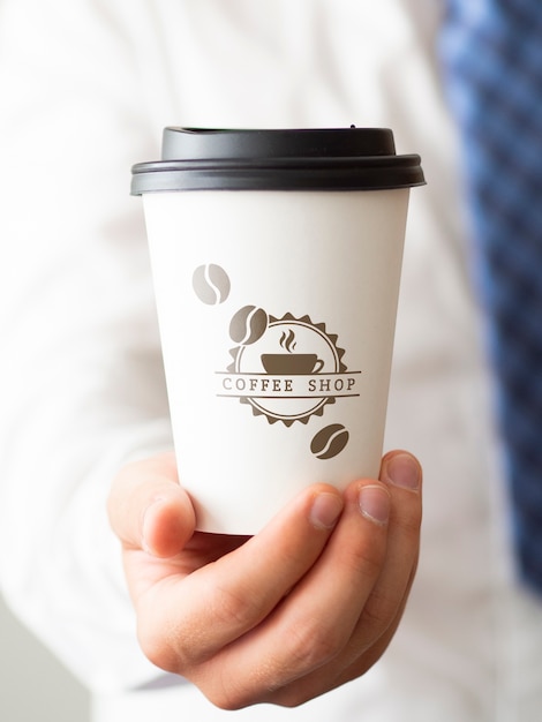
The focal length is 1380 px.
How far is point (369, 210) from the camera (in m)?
0.43
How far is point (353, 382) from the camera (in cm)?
44.0
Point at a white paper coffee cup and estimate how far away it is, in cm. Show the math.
Position in the image: (275, 308)
Endpoints: (257, 529), (285, 132)
Apparent size = √((285 − 257)² + (529 − 132)²) = 398 px
Physical size ≈ 12.5 cm
Distance = focal length × physical size ÷ apparent size = 1380 × 12.5 ÷ 398 = 43.3 cm
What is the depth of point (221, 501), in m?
0.46
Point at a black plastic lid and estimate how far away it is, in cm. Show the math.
Position in the image: (277, 162)
Endpoints: (132, 168), (418, 159)
Apparent size = √((418 − 132)² + (168 − 159)²) = 286 px
Physical size ≈ 8.6 cm
Distance = focal length × physical size ÷ apparent size = 1380 × 8.6 ÷ 286 = 41.5 cm
